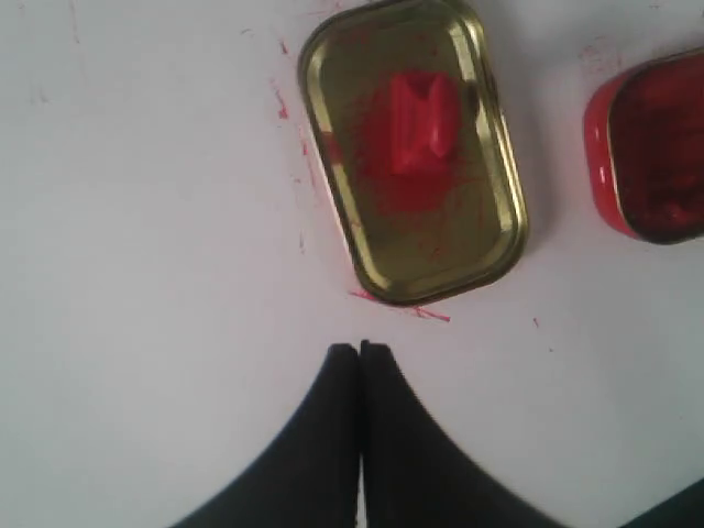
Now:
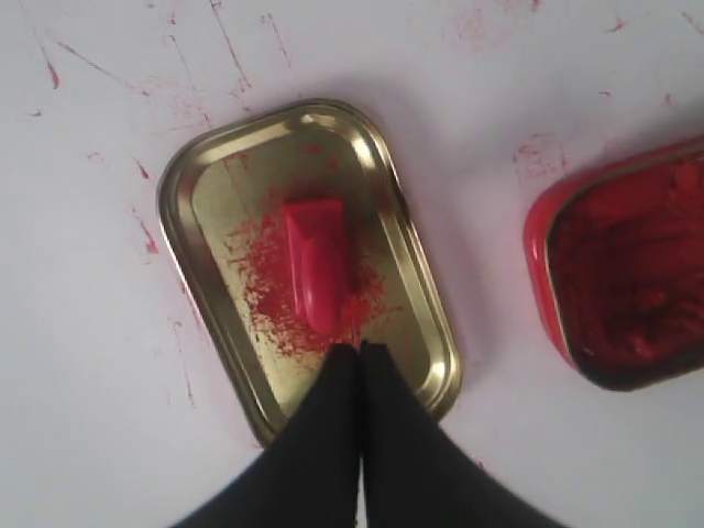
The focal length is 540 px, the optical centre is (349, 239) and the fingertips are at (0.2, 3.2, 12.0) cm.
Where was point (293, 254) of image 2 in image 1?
[399, 119]
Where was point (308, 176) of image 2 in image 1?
[414, 61]
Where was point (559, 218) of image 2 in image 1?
[620, 96]
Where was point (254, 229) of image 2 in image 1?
[366, 102]
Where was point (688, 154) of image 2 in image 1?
out of view
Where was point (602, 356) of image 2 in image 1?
[645, 219]
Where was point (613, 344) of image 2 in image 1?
[653, 211]
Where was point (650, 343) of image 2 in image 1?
[684, 212]
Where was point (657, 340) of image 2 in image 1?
[689, 210]
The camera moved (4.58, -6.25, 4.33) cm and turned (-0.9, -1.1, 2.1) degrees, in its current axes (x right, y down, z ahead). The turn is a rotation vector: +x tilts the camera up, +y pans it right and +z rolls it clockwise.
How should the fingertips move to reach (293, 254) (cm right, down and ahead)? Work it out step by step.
Same point in image 1: (399, 119)
Lens distortion: small
With the camera's turn undone = (399, 119) rotated by (0.9, 1.1, -2.1) degrees = (405, 108)
Parallax in y = 108 - 254 = -146 px
Pixels from centre = 108 - 239 = -131 px
Depth = (focal length * move down - pixels from centre * move ahead) / parallax = (540 * (-6.25) - (-131) * 4.33) / (-146) = (-3375 - (-567.23)) / (-146) = -2807.77 / (-146) = 19.2 cm
Right of the camera = (x - centre x) * depth / focal length = (293 - 349) * 19.2 / 540 = -2.0 cm
Down from the camera = (y - centre y) * depth / focal length = (254 - 239) * 19.2 / 540 = 0.5 cm
Offset = (right, down, depth) - fingertips = (-2.0, 0.5, 19.2) - (0.2, 3.2, 12.0) = (-2.2, -2.7, 7.2) cm
If I closed now, would that point be between the fingertips? no
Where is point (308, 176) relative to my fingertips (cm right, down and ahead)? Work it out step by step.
Same point in image 1: (414, 61)
Lens distortion: small
With the camera's turn undone = (414, 61) rotated by (0.9, 1.1, -2.1) degrees = (418, 49)
Parallax in y = 49 - 176 = -127 px
Pixels from centre = 49 - 239 = -190 px
Depth = (focal length * move down - pixels from centre * move ahead) / parallax = (540 * (-6.25) - (-190) * 4.33) / (-127) = (-3375 - (-822.7)) / (-127) = -2552.3 / (-127) = 20.1 cm
Right of the camera = (x - centre x) * depth / focal length = (308 - 349) * 20.1 / 540 = -1.5 cm
Down from the camera = (y - centre y) * depth / focal length = (176 - 239) * 20.1 / 540 = -2.3 cm
Offset = (right, down, depth) - fingertips = (-1.5, -2.3, 20.1) - (0.2, 3.2, 12.0) = (-1.7, -5.5, 8.1) cm
If I closed now, would that point be between the fingertips? no
